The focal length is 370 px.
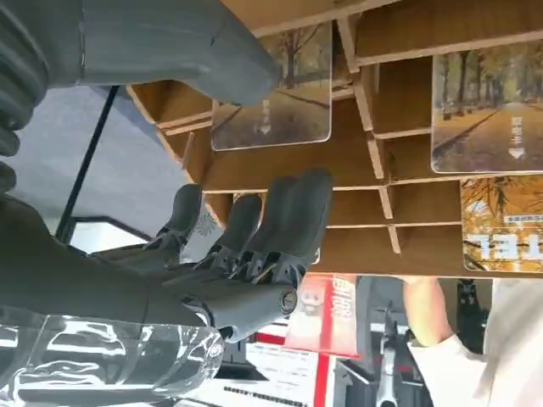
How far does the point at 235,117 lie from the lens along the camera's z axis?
0.163 m

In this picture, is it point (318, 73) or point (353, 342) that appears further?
point (353, 342)

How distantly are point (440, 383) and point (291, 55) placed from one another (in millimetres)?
773

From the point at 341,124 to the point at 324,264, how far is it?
0.275 feet

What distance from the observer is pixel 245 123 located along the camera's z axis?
0.528 feet

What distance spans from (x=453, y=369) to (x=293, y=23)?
78.0 centimetres

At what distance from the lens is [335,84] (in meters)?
0.154

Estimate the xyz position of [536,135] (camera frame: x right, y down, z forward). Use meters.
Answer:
(0.096, -0.025, 0.134)

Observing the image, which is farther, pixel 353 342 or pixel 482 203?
pixel 353 342

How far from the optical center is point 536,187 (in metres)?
0.164

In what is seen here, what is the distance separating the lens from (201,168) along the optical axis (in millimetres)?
211

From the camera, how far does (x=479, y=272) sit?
0.187 meters

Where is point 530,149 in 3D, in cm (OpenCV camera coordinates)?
(9.4, -2.0, 13.4)

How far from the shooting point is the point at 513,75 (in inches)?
5.39

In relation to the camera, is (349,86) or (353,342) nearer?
(349,86)

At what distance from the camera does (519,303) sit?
2.568 ft

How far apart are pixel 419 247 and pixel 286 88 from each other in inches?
4.56

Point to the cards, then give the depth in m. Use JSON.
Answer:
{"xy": [524, 102], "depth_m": 0.135}
